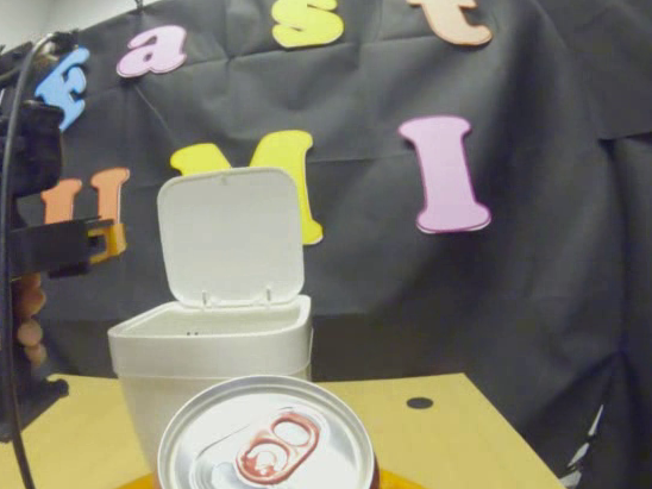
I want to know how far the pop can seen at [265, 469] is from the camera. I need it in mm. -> approximately 84 millimeters
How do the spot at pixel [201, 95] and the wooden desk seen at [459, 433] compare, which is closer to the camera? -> the wooden desk seen at [459, 433]
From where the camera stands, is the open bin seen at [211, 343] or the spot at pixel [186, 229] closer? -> the open bin seen at [211, 343]
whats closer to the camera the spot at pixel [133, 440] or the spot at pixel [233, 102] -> the spot at pixel [133, 440]
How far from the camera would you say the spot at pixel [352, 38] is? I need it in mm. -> approximately 834 millimeters
